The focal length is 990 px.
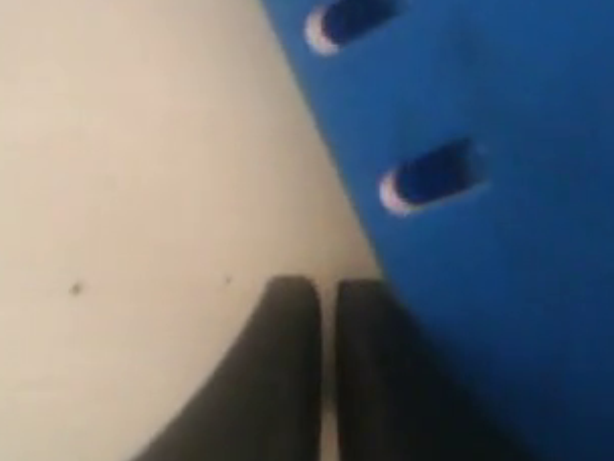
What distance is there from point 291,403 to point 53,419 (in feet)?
0.147

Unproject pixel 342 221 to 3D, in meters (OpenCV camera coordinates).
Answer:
(0.005, -0.001, 0.128)

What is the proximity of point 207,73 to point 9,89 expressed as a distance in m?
0.025

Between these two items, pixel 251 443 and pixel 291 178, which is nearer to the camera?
pixel 251 443

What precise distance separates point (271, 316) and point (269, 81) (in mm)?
32

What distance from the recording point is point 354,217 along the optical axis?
12.8 cm

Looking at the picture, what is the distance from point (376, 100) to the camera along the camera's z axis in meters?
0.111

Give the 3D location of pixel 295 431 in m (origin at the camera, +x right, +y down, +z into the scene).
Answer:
(-0.001, 0.018, 0.090)

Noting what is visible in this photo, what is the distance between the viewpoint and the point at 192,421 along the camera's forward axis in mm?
89

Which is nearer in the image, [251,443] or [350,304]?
[251,443]

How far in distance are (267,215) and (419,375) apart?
0.037 m

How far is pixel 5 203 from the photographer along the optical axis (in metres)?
0.126

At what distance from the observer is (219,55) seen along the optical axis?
0.418 ft

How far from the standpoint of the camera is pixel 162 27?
12.7cm

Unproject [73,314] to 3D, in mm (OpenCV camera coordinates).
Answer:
(-29, 10, 126)

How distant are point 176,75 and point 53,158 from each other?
0.061 feet

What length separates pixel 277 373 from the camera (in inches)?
3.85

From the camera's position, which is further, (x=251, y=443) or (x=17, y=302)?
(x=17, y=302)

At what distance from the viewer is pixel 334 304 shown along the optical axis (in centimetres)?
12.7

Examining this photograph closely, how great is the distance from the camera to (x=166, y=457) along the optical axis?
8.2 cm
